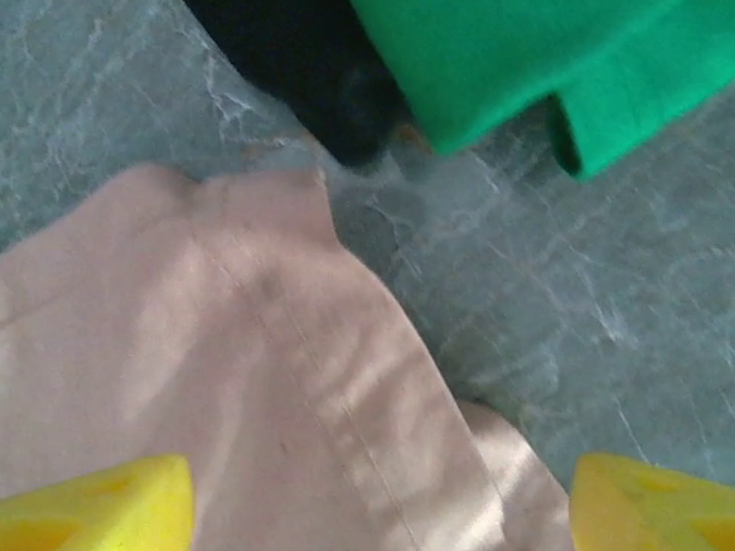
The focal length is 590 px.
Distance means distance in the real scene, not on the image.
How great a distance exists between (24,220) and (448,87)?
101mm

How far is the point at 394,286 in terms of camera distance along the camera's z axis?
0.137 meters

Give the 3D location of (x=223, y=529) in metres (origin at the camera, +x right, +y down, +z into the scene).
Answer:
(-0.033, 0.058, 0.136)

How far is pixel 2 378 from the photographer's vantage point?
13.7 cm

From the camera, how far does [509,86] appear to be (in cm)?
9.5

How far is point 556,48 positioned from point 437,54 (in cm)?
1.9

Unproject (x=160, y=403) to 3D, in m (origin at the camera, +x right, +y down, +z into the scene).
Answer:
(-0.047, 0.029, 0.135)

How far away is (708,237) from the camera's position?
13.7 centimetres

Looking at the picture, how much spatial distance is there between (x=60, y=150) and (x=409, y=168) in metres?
0.080

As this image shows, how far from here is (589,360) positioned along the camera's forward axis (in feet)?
0.455

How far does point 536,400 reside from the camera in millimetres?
139

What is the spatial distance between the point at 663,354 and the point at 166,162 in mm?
125

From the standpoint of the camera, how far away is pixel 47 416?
13.7 centimetres

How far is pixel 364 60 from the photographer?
107 millimetres

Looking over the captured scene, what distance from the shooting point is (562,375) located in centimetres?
13.9

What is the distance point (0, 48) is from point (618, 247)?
0.149m

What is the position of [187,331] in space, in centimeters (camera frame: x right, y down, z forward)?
(-4.0, 1.2, 13.1)

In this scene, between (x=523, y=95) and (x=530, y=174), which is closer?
(x=523, y=95)

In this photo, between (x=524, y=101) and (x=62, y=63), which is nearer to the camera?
(x=524, y=101)

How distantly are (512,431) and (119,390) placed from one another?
0.093 m

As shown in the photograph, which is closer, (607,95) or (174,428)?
(607,95)
